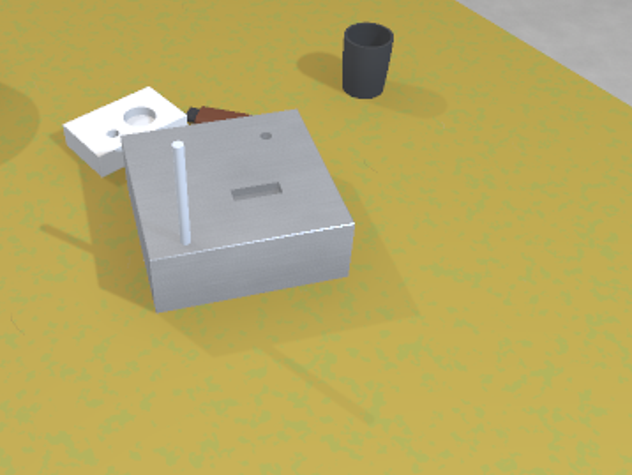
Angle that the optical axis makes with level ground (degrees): 45
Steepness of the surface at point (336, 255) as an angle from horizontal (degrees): 90
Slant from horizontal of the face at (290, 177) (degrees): 0
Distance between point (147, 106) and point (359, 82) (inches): 6.1
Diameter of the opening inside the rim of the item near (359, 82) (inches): 1.2
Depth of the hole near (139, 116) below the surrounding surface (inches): 0.3
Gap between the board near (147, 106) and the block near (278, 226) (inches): 0.8
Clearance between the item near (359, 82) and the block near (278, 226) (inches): 3.4
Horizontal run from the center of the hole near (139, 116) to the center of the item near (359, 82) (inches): 6.8
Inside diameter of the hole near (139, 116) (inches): 0.9
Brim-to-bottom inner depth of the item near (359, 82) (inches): 1.6
